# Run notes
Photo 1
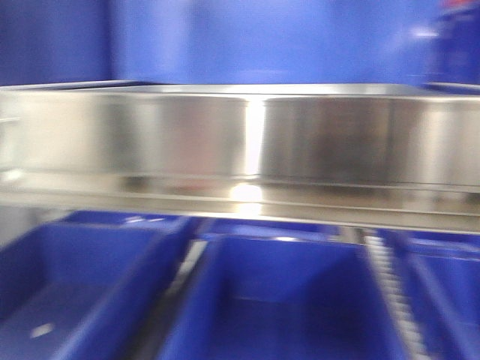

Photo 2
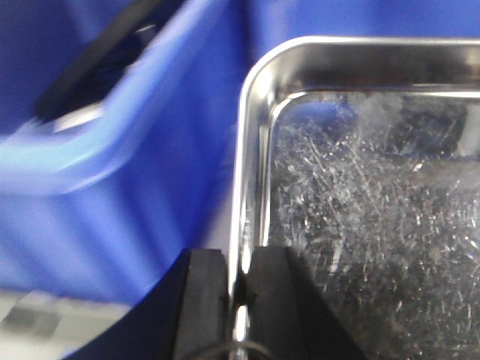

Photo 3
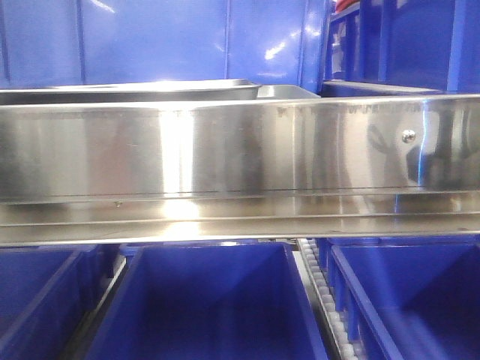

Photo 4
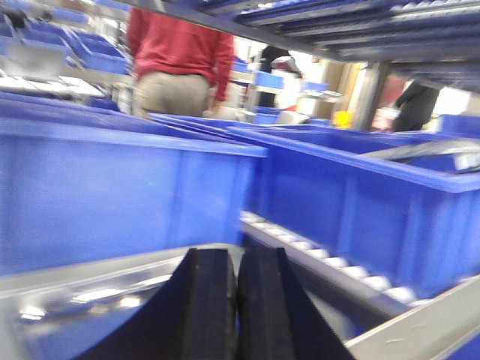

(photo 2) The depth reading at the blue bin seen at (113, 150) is 6.4 inches.
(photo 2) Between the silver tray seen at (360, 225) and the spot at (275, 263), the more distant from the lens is the silver tray seen at (360, 225).
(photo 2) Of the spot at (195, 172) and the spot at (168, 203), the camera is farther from the spot at (195, 172).
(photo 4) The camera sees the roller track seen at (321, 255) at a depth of 24.7 inches.
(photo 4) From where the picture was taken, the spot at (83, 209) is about 18.0 inches away.
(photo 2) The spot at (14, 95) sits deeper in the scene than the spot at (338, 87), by 12.2 inches.
